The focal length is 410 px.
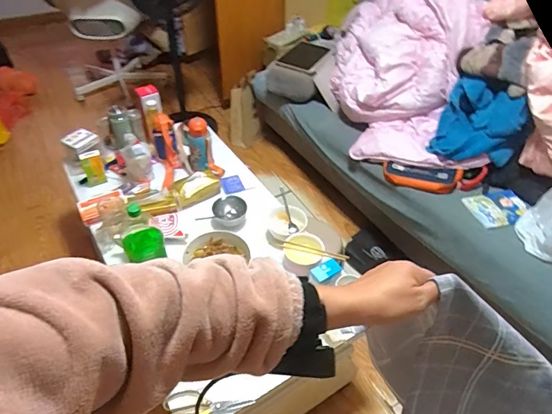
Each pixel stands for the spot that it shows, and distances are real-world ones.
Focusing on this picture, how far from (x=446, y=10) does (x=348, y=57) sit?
1.376 ft

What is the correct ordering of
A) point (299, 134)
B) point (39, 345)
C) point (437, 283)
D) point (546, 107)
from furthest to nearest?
1. point (299, 134)
2. point (546, 107)
3. point (437, 283)
4. point (39, 345)

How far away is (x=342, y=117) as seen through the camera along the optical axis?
1.842 metres

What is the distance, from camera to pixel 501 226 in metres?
1.398

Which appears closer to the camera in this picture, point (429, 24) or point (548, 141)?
point (548, 141)

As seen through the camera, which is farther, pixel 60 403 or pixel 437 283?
pixel 437 283

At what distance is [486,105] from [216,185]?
3.417 ft

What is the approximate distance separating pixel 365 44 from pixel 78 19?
5.532ft

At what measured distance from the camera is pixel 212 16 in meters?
2.190

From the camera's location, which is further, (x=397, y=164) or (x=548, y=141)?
(x=397, y=164)

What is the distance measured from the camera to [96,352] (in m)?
0.264

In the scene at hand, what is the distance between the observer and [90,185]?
1.515 meters

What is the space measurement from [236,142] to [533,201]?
1.544 meters

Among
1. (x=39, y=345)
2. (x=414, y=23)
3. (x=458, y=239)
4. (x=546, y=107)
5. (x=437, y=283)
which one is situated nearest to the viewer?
(x=39, y=345)

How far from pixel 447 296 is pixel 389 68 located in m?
1.389

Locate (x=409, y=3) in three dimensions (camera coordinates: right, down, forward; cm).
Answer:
(56.4, -85.9, 172.6)

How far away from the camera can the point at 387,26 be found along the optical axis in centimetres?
173.2

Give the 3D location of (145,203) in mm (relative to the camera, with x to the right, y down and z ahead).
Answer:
(-425, -12, 1327)

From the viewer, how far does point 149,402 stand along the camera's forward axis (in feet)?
1.055

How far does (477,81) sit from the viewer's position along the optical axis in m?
1.548

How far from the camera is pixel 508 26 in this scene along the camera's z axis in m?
1.559

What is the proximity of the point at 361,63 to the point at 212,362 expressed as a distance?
1.655 m

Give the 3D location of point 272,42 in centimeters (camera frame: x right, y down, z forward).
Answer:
(-2.1, -95.8, 237.0)
